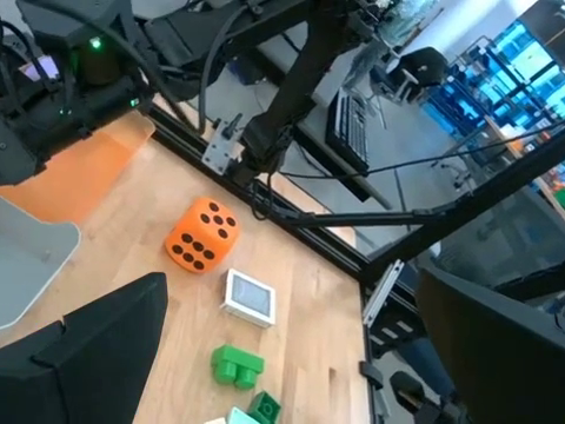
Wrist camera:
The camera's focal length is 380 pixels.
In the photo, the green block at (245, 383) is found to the left of the gripper.
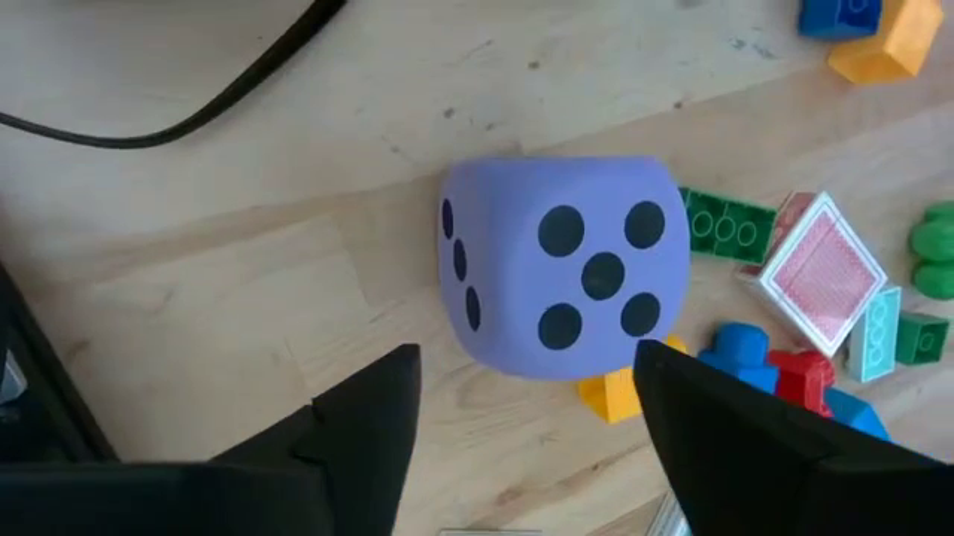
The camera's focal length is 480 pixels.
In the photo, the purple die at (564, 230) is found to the right of the gripper.
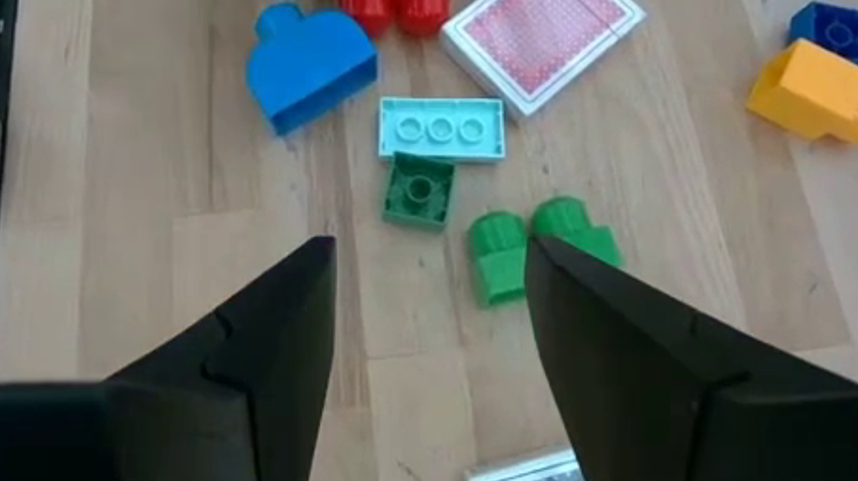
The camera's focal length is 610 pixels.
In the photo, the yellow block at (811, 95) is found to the right of the gripper.
